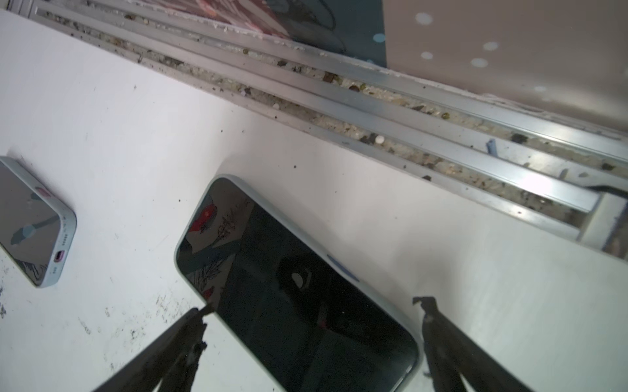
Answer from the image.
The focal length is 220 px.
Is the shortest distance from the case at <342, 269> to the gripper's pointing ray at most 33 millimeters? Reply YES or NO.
YES.
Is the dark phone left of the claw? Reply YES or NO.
YES.
